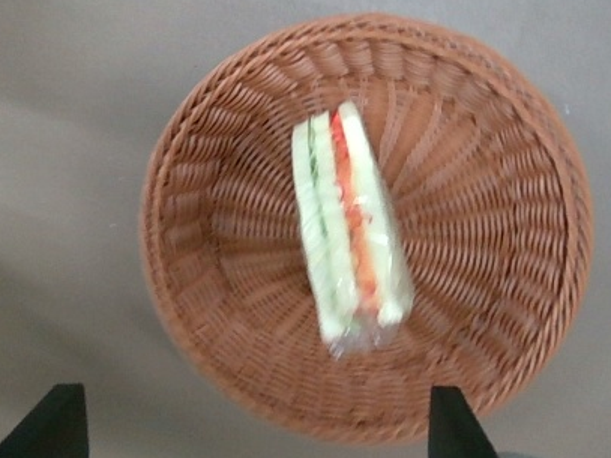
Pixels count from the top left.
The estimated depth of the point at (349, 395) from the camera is 440 millimetres.
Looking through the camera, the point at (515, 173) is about 392 millimetres away.
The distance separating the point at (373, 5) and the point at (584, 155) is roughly 180 millimetres.
